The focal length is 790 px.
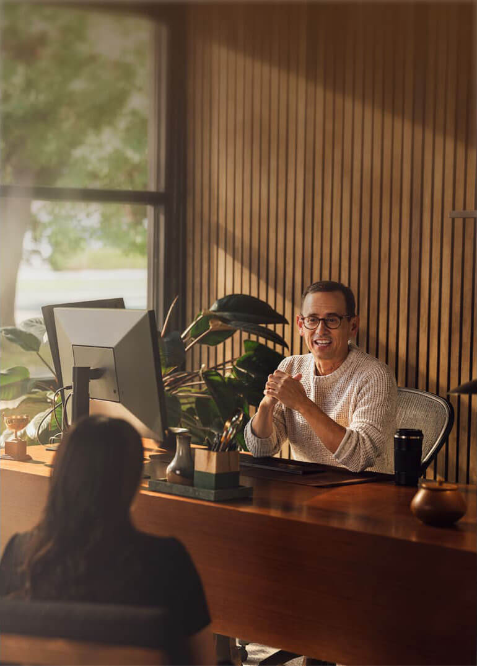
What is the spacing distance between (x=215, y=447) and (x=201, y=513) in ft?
0.65

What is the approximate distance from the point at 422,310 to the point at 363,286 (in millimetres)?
394

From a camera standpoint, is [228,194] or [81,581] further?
[228,194]

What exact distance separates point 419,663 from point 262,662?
1.35m

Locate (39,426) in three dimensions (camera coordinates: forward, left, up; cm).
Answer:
(344, 87, -41)

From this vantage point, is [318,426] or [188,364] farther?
[188,364]

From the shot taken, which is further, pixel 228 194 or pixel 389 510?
pixel 228 194

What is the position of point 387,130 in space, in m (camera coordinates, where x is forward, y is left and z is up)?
(4.42, -0.83, 1.13)

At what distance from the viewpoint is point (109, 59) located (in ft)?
16.3

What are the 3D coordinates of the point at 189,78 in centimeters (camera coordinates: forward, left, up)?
(526, 33, 169)

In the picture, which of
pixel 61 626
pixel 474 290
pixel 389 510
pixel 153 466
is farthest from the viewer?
pixel 474 290

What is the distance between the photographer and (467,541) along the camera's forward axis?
1898mm

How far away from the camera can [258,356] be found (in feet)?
13.3

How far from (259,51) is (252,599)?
3.74m

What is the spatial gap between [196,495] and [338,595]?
51cm

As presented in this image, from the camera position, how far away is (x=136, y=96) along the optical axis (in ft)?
16.8

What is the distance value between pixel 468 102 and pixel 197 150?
6.22 ft

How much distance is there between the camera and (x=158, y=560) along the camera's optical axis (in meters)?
1.59

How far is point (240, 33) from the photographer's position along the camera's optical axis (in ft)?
16.5

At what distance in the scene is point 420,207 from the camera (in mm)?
4305

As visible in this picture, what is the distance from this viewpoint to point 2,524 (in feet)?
8.95

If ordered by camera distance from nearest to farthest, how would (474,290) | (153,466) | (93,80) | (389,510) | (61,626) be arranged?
(61,626)
(389,510)
(153,466)
(474,290)
(93,80)

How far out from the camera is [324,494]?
2385 mm
